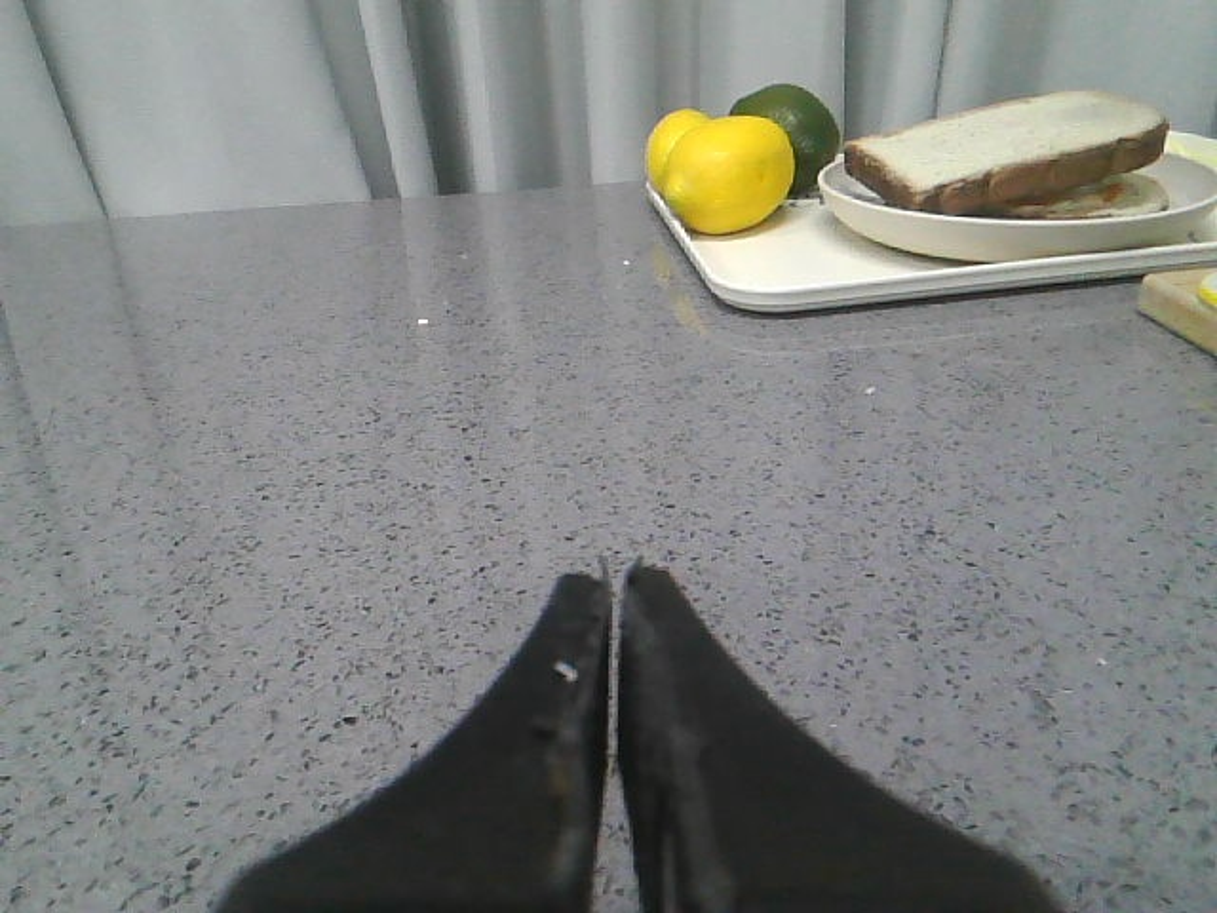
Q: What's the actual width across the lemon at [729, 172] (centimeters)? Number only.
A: 7.4
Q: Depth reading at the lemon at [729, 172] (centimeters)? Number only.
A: 50.4
